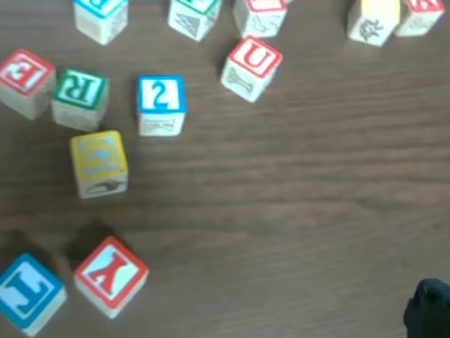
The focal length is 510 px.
Operator: Would the blue-edged block near [25, 294] sit on the right once the photo is rotated through 180 degrees?
A. yes
B. no
Robot: A. yes
Operator: Because of the blue-edged block near [25, 294], which side of the frame is the safe lane, right or left?
A. right
B. left
Robot: A. right
